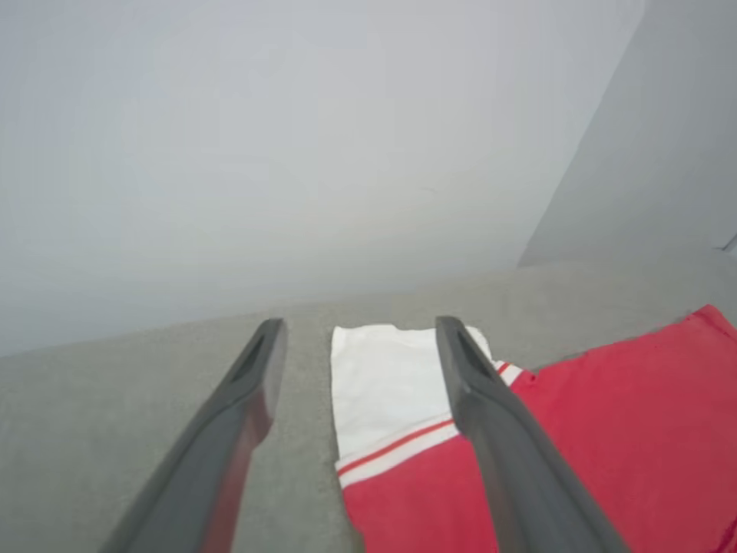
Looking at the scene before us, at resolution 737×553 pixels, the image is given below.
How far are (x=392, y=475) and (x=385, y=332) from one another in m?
0.126

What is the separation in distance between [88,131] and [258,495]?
0.350m

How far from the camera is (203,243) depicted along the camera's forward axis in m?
0.448

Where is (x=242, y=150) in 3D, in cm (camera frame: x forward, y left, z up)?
(38.8, 13.6, 13.6)

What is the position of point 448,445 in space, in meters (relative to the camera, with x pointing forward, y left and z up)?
(0.260, -0.055, -0.116)

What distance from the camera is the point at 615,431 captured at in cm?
28.4

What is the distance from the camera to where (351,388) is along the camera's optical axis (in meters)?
0.288

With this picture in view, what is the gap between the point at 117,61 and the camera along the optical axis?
0.994 ft

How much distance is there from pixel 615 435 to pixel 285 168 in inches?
15.63

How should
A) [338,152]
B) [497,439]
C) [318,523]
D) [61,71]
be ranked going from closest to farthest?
[497,439]
[318,523]
[61,71]
[338,152]

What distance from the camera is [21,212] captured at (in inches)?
14.18

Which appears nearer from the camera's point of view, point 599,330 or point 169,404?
point 169,404

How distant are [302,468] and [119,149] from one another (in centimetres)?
34.0

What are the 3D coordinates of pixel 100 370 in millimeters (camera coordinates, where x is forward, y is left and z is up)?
(286, 212, -74)

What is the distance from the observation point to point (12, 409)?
0.253 meters

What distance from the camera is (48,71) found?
0.956 ft

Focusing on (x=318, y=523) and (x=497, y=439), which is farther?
(x=318, y=523)

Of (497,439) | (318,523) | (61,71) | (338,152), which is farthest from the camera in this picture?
(338,152)

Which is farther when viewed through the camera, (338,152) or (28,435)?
(338,152)

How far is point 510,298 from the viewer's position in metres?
0.408

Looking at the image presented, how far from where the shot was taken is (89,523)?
20.5 cm

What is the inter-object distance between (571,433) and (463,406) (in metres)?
0.251

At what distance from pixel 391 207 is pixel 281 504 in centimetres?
36.9
